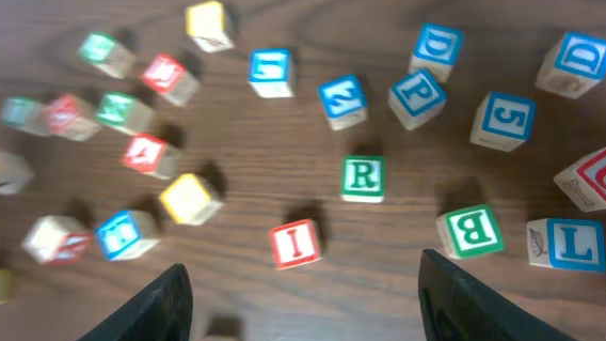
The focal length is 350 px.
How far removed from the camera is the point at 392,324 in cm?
25.4

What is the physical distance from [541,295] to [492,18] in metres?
0.219

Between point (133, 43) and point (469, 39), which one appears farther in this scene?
point (133, 43)

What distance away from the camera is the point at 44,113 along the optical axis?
1.104 ft

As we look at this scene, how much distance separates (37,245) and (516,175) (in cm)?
39.1

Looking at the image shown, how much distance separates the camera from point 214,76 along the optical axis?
327 millimetres

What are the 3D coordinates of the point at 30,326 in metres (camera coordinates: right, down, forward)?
(-0.246, 0.141, 0.307)

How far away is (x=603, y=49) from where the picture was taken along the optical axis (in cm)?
23.8

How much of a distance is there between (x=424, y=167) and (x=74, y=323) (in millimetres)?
327

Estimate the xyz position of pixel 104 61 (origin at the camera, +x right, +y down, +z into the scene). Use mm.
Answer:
(-190, -104, 321)

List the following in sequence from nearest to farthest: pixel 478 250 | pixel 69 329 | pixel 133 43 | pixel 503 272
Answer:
pixel 478 250
pixel 503 272
pixel 69 329
pixel 133 43

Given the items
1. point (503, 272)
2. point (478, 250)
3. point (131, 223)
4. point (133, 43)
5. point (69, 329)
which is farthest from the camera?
point (133, 43)

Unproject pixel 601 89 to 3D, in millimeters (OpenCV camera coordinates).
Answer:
(225, -61, 263)

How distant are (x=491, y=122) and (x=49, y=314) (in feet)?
1.311

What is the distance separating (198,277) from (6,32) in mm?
382

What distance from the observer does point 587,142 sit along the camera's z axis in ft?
0.841

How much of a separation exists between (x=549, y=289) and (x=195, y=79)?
1.094 feet

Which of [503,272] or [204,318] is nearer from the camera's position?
[503,272]

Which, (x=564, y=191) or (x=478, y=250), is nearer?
(x=478, y=250)

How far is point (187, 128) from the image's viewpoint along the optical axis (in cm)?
32.1

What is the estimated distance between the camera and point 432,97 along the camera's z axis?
0.253 m

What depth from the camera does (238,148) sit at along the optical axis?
1.006ft

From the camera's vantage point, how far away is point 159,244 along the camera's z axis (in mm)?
301
